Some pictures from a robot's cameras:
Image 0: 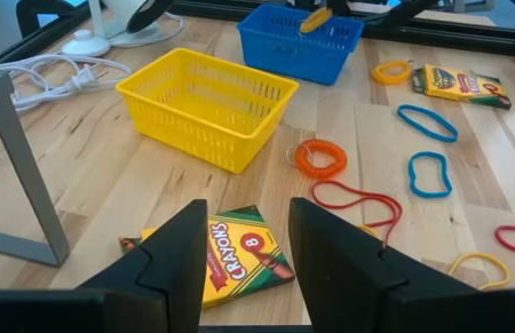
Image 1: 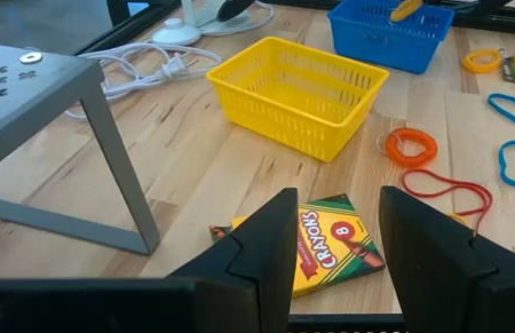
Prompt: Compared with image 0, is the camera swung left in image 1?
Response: yes

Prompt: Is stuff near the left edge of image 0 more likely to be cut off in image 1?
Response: no

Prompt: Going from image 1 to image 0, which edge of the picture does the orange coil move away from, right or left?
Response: right

